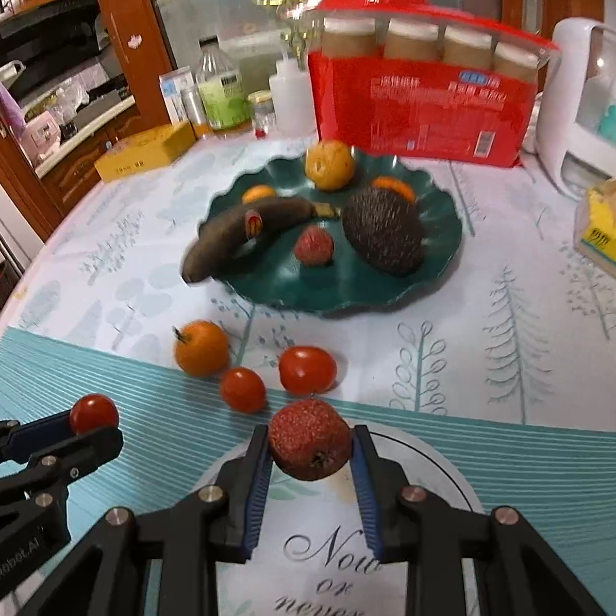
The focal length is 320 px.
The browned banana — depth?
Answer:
approximately 22.9 cm
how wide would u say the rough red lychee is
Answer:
approximately 3.0 cm
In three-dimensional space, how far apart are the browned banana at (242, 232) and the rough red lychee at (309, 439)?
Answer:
approximately 18.0 cm
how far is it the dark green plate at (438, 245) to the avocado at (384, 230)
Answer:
approximately 5.8 cm
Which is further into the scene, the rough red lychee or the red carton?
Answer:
the red carton
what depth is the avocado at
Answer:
approximately 20.6 cm
